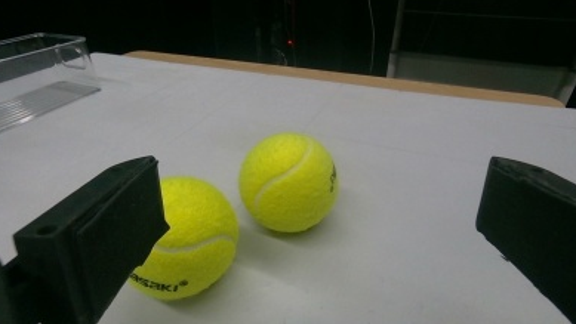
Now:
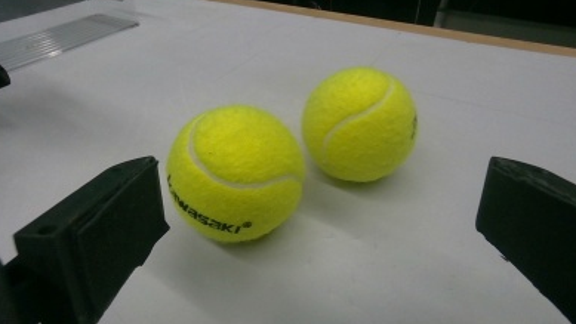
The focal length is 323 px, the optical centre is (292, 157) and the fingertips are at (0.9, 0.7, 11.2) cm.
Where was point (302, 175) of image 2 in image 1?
[236, 233]
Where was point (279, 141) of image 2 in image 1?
[208, 207]
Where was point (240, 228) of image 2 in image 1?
[178, 287]
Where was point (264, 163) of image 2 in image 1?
[194, 228]
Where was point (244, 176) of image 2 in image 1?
[176, 242]
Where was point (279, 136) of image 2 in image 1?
[209, 203]
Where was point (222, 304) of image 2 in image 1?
out of view
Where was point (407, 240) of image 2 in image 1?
[334, 282]
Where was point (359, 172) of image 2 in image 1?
[288, 224]
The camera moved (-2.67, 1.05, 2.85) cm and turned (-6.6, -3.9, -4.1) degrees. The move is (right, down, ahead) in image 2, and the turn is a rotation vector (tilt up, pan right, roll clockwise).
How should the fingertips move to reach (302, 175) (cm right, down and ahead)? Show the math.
In image 1: (236, 233)
Lens distortion: small
Corrected for the turn = (236, 233) rotated by (6.6, 3.9, 4.1) degrees = (255, 191)
Parallax in x = 255 - 302 = -47 px
Pixels from centre = 255 - 292 = -37 px
Depth = (focal length * move right - pixels from centre * move ahead) / parallax = (323 * (-2.67) - (-37) * 2.85) / (-47) = (-862.41 - (-105.45)) / (-47) = -756.96 / (-47) = 16.1 cm
Right of the camera = (x - centre x) * depth / focal length = (302 - 292) * 16.1 / 323 = 0.5 cm
Down from the camera = (y - centre y) * depth / focal length = (175 - 157) * 16.1 / 323 = 0.9 cm
From the fingertips = (right, down, depth) - fingertips = (0.5, 0.9, 16.1) - (0.9, 0.7, 11.2) = (-0.4, 0.2, 4.9) cm
Between the fingers? no
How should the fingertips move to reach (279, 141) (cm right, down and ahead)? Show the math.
In image 1: (208, 207)
Lens distortion: small
Corrected for the turn = (208, 207) rotated by (6.6, 3.9, 4.1) degrees = (230, 164)
Parallax in x = 230 - 279 = -49 px
Pixels from centre = 230 - 292 = -62 px
Depth = (focal length * move right - pixels from centre * move ahead) / parallax = (323 * (-2.67) - (-62) * 2.85) / (-49) = (-862.41 - (-176.7)) / (-49) = -685.71 / (-49) = 14.0 cm
Right of the camera = (x - centre x) * depth / focal length = (279 - 292) * 14.0 / 323 = -0.6 cm
Down from the camera = (y - centre y) * depth / focal length = (141 - 157) * 14.0 / 323 = -0.7 cm
From the fingertips = (right, down, depth) - fingertips = (-0.6, -0.7, 14.0) - (0.9, 0.7, 11.2) = (-1.5, -1.4, 2.8) cm
Between the fingers? no
